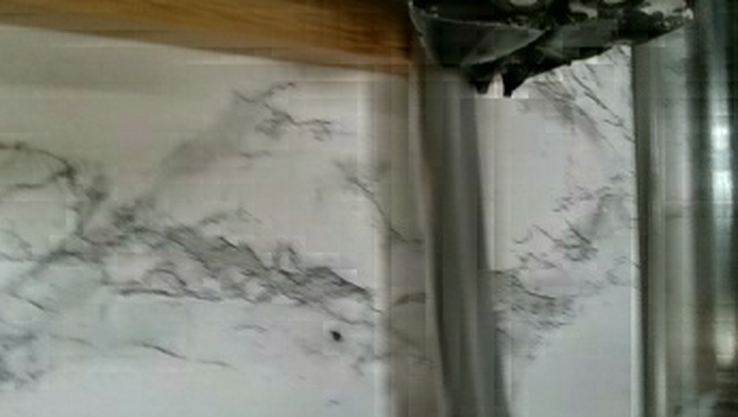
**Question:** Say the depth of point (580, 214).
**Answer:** Its depth is about 27.2 centimetres.

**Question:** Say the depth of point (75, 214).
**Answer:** Its depth is about 15.9 centimetres.

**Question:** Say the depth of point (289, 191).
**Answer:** Its depth is about 19.3 centimetres.

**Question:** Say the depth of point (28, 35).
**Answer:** Its depth is about 15.2 centimetres.

